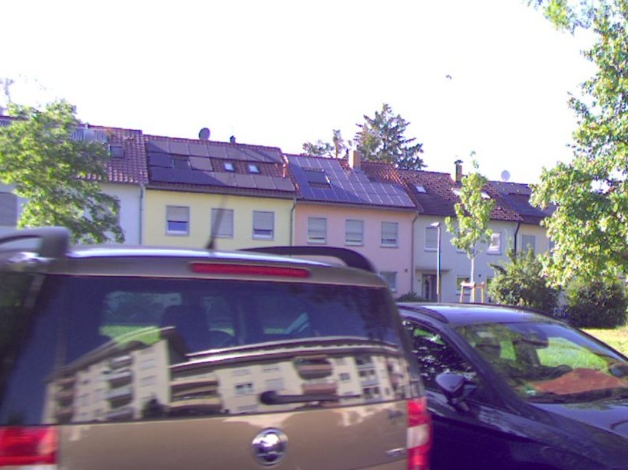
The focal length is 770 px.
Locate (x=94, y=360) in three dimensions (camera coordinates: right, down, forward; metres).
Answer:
(-0.59, 0.34, 2.24)

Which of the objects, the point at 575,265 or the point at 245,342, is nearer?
the point at 245,342

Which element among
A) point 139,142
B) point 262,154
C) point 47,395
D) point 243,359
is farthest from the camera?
point 262,154

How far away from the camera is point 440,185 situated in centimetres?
4938

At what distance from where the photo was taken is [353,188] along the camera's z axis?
44391 mm

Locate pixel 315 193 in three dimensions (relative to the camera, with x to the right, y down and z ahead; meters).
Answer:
(0.24, -2.14, 42.99)

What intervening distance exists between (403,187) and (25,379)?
144ft

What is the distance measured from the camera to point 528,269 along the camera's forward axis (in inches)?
1373

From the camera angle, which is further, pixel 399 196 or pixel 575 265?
pixel 399 196

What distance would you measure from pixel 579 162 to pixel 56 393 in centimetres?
2871

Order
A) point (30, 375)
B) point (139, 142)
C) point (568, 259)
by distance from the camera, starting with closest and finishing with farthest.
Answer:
1. point (30, 375)
2. point (568, 259)
3. point (139, 142)

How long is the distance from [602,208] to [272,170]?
1923cm

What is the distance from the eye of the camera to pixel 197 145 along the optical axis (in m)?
44.1

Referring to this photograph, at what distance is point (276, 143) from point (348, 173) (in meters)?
4.53

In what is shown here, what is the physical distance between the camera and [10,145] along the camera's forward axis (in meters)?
22.4

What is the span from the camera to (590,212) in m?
27.6

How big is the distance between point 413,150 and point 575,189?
4574cm

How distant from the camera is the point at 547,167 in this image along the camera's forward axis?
93.0ft

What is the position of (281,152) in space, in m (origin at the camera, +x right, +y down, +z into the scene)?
(-1.68, -4.49, 45.57)

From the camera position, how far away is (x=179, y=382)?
399 centimetres

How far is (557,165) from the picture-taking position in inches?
1123

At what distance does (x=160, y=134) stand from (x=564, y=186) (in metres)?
24.0
